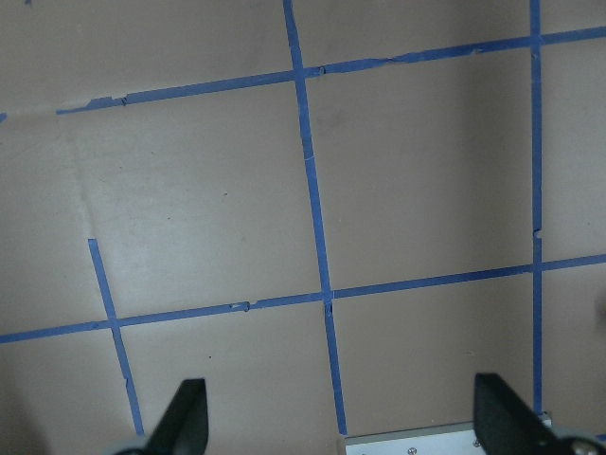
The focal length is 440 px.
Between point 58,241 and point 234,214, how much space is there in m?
0.195

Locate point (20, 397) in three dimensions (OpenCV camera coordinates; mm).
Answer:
(-342, 204, 525)

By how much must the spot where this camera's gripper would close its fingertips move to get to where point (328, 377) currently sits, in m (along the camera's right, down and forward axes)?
(0.016, 0.121, 0.364)

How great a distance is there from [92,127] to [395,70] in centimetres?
31.3

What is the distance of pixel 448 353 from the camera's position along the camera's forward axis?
51.8cm

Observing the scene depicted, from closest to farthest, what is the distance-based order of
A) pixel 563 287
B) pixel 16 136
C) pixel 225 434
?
pixel 16 136
pixel 563 287
pixel 225 434

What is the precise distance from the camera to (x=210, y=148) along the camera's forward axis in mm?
458

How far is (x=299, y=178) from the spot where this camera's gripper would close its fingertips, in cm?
32.6

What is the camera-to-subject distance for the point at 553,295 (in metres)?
0.503

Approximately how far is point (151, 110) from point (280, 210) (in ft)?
0.548

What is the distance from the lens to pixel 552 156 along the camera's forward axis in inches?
18.29

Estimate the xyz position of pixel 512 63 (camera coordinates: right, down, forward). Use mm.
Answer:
(209, -165, 441)

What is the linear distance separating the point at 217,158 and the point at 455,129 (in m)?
0.250

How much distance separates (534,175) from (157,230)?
1.341 feet

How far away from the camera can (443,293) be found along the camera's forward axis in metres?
0.500

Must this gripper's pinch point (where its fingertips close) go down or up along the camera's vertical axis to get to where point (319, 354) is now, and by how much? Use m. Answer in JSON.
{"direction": "down", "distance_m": 0.092}

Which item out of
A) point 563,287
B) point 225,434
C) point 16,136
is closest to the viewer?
point 16,136

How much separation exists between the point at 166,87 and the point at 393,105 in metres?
0.230

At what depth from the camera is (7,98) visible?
1.452ft

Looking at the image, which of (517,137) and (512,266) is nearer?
(517,137)

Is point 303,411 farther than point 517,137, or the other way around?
point 303,411

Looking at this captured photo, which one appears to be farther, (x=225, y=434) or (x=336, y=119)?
(x=225, y=434)

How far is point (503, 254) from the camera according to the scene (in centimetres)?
49.0

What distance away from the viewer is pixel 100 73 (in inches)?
17.26

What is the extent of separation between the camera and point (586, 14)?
431 millimetres

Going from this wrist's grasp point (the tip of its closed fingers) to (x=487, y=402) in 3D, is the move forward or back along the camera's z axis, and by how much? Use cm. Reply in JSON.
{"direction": "back", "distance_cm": 2.5}

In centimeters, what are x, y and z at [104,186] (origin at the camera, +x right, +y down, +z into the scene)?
(-21.2, -4.4, 46.5)
